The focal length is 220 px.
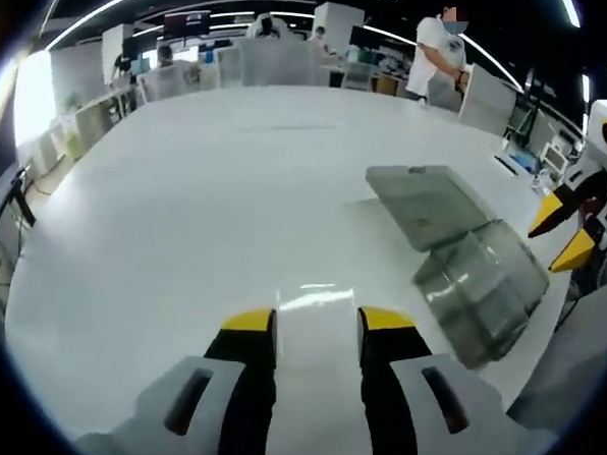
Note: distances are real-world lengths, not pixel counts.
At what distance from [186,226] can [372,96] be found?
3.292 ft

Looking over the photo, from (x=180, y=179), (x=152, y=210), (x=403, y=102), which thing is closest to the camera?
(x=152, y=210)

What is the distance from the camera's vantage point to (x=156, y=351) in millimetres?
121

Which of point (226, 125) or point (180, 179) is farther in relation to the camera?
point (226, 125)

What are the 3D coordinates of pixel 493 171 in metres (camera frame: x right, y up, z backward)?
(0.535, 0.149, -0.418)

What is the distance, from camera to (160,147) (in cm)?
35.2

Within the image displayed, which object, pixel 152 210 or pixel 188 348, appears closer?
pixel 188 348

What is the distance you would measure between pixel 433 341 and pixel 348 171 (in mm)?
256

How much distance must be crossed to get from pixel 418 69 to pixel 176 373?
1.760 meters

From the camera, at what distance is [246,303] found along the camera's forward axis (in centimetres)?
16.4

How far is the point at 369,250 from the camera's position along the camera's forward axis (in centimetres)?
21.0

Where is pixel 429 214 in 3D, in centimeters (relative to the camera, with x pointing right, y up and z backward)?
(13.6, 1.3, -20.7)

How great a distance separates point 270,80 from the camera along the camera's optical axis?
0.925 m

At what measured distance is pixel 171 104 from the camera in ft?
2.059

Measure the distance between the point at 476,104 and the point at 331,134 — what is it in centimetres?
103.7

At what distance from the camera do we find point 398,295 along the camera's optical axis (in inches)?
6.91

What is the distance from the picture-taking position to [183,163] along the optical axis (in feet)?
1.005

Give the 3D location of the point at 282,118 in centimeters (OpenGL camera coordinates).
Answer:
(-5.2, 26.0, -47.2)

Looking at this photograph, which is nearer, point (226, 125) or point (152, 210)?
point (152, 210)

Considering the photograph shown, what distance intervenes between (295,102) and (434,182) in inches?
20.73

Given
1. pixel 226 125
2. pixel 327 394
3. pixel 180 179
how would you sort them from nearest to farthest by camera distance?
pixel 327 394 → pixel 180 179 → pixel 226 125

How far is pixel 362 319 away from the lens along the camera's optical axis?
0.095 metres

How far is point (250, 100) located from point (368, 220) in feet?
1.993
